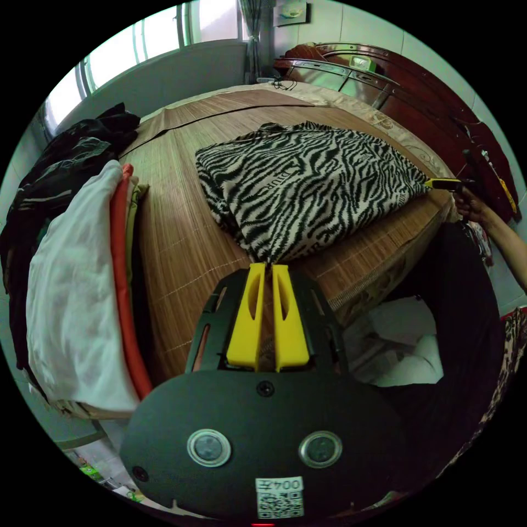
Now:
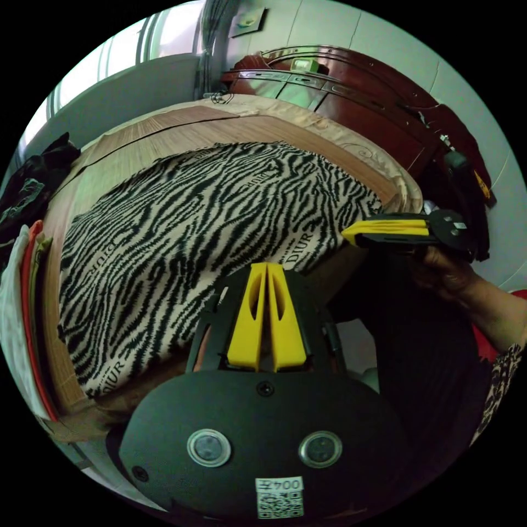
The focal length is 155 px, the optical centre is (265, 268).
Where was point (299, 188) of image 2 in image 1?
[389, 168]
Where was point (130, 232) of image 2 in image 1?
[296, 167]
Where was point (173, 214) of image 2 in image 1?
[325, 164]
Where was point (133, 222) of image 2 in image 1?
[293, 162]
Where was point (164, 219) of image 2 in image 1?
[320, 166]
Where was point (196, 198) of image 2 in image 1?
[334, 159]
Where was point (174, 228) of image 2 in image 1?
[333, 172]
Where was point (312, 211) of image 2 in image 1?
[400, 184]
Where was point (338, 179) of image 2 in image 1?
[408, 167]
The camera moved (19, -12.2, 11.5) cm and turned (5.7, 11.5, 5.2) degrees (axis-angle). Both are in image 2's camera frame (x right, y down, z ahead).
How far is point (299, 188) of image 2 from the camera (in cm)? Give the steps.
In image 1: (389, 168)
Lens distortion: too large to triangulate
Depth ≈ 26.6 cm
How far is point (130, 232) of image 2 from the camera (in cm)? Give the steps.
In image 1: (296, 167)
Lens distortion: too large to triangulate
Depth ≈ 17.6 cm
